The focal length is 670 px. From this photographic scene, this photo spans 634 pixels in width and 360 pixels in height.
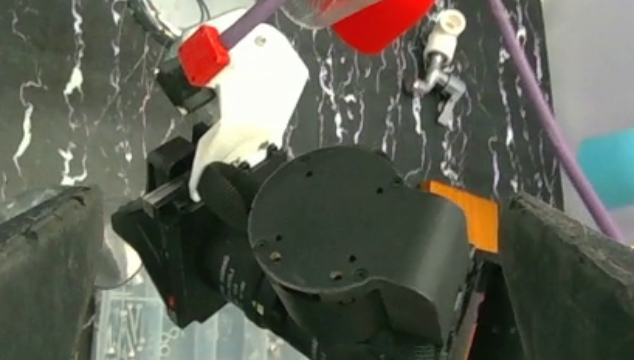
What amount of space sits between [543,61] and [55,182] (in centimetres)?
77.0

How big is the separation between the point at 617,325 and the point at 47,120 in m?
0.568

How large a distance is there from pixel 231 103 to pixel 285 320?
95 mm

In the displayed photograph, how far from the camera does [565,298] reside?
115 millimetres

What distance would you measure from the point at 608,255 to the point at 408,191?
0.120 m

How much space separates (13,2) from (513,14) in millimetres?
732

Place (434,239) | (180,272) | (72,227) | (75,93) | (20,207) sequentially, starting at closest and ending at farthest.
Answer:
(72,227), (434,239), (180,272), (20,207), (75,93)

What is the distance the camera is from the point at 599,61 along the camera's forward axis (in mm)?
1018

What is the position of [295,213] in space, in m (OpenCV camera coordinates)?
(-0.007, 0.011, 0.229)

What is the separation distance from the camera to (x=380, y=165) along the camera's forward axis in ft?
0.762

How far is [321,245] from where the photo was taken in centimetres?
21.9

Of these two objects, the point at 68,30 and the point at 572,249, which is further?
the point at 68,30

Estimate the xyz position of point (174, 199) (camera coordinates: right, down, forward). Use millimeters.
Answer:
(-64, 8, 304)

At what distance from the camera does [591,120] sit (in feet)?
3.333

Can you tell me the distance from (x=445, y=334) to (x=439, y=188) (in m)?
0.604

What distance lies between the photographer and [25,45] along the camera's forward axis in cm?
58.4

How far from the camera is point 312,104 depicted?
0.760 metres

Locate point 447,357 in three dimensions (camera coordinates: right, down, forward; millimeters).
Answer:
(48, 65, 255)

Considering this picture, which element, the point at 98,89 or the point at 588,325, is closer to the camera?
the point at 588,325

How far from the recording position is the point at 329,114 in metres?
0.772

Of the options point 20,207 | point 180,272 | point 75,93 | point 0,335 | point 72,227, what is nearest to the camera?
point 0,335

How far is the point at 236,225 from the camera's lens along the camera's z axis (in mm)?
287

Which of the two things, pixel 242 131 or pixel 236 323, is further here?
pixel 236 323
